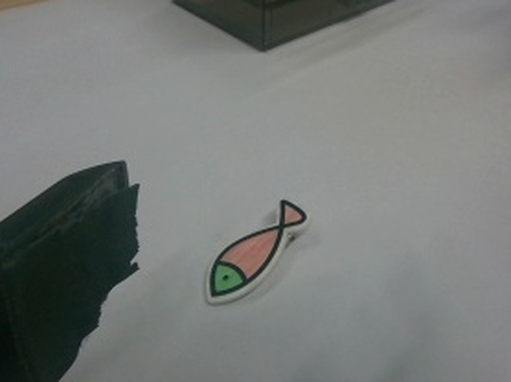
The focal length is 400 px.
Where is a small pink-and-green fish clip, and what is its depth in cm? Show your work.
Location: (241, 267)
Edges: (207, 300), (299, 208)
Size in pixels = √((299 - 207)² + (300 - 208)²) = 130 px
Real size ≈ 5.6 cm
Distance from the camera = focal length × real size / size in pixels = 400 × 5.6 / 130 = 17.2 cm
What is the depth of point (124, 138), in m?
0.231
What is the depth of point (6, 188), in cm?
19.8
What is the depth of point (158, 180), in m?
0.208
